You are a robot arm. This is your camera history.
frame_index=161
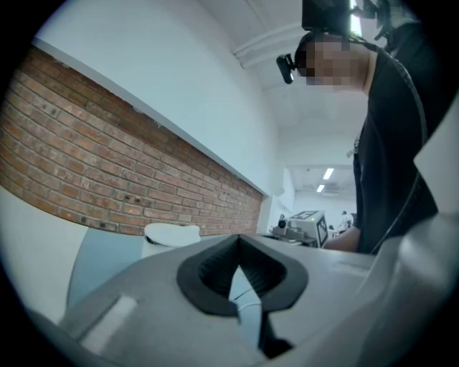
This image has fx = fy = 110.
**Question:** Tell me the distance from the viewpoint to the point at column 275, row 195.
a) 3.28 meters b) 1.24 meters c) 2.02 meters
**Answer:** c)

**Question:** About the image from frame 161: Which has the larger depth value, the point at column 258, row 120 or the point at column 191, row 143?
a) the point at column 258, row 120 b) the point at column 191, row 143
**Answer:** a)

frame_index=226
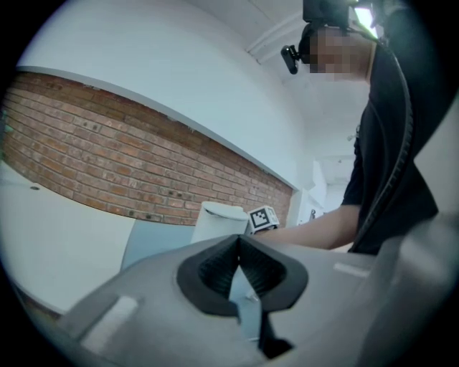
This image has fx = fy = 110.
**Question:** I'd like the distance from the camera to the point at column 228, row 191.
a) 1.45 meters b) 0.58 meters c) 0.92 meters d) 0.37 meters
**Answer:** c)

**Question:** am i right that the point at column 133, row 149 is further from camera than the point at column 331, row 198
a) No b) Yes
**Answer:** a)

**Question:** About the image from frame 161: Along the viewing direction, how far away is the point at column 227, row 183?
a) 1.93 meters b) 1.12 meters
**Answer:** b)

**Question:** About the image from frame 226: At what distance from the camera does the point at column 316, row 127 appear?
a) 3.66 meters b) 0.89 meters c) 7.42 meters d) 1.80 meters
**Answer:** d)

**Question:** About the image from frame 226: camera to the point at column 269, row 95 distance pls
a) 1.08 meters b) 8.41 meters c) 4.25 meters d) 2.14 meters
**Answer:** a)

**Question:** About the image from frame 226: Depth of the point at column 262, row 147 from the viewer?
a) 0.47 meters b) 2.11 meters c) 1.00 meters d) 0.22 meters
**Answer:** c)

